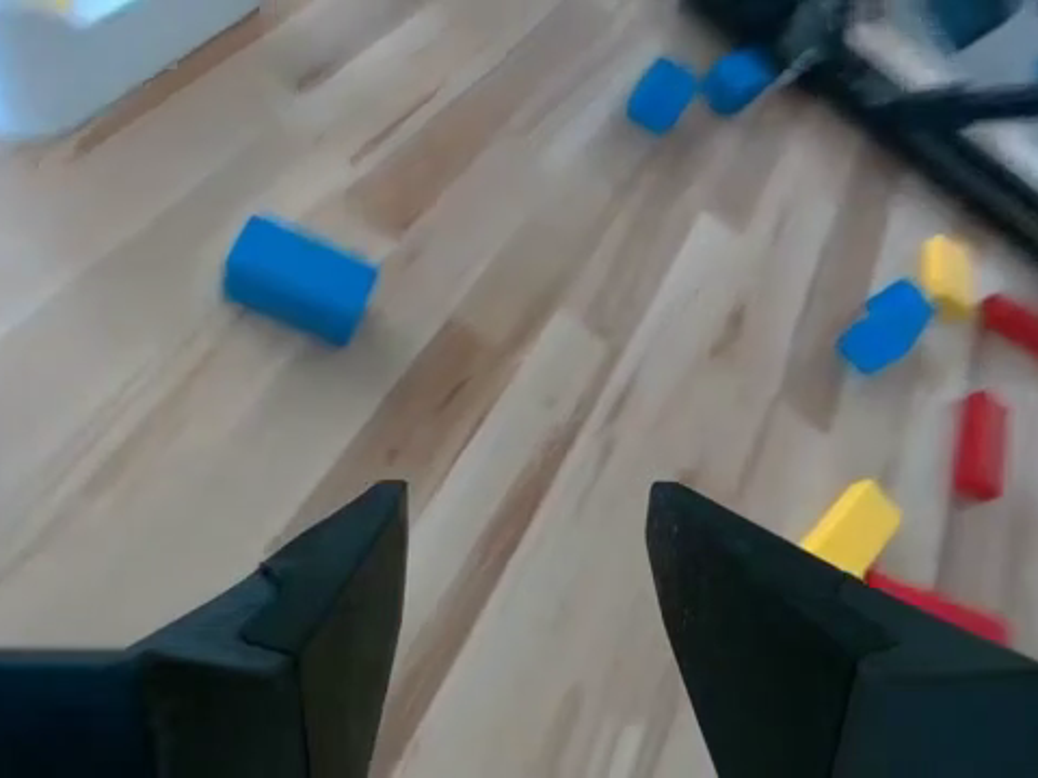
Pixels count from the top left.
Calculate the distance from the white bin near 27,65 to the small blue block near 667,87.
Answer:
0.37m
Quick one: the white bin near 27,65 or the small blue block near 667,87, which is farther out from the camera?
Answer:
the small blue block
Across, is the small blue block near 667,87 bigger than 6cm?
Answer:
no
